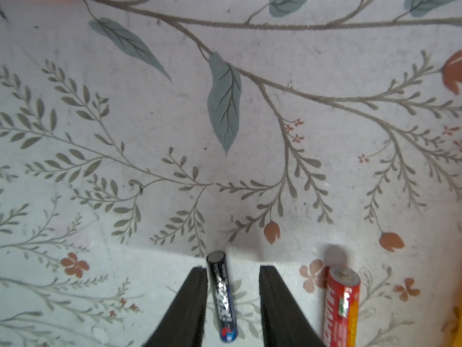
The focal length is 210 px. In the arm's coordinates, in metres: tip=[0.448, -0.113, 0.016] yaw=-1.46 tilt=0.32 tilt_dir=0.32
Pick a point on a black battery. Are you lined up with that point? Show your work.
Black battery: pixel (220, 297)
Going straight down, the gripper lands at: (240, 260)
Error right in the image ≈ -0.004 m
Error up in the image ≈ 0.007 m, ignoring height (the point only appears below the landing spot because of the viewpoint)
Image right, in the arm's axes = (cos(yaw), sin(yaw)) = (cos(-1.46), sin(-1.46)) = (0.111, -0.994)
Image up, in the arm's axes = (-sin(yaw), cos(yaw)) = (0.994, 0.111)
Move = error right · image right + error up · image up = -0.004 · (0.111, -0.994) + 0.007 · (0.994, 0.111) = (0.007, 0.005) m
Target = tip + move = (0.448, -0.113) + (0.007, 0.005) = (0.455, -0.108) m
Distance to move = √(0.007² + 0.005²) = 0.009 m
Lined up (within 0.02 m)? 0.009 < 0.02, so yes
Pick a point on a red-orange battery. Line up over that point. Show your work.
Red-orange battery: pixel (342, 306)
Going straight down, the gripper lands at: (240, 260)
Error right in the image ≈ 0.048 m
Error up in the image ≈ -0.013 m
Image right, in the arm's axes = (cos(yaw), sin(yaw)) = (cos(-1.46), sin(-1.46)) = (0.111, -0.994)
Image up, in the arm's axes = (-sin(yaw), cos(yaw)) = (0.994, 0.111)
Move = error right · image right + error up · image up = 0.048 · (0.111, -0.994) + (-0.013) · (0.994, 0.111) = (-0.008, -0.049) m
Target = tip + move = (0.448, -0.113) + (-0.008, -0.049) = (0.440, -0.162) m
Distance to move = √((-0.008)² + (-0.049)²) = 0.050 m
Lined up before moving (within 0.02 m)? 0.050 ≥ 0.02, so no
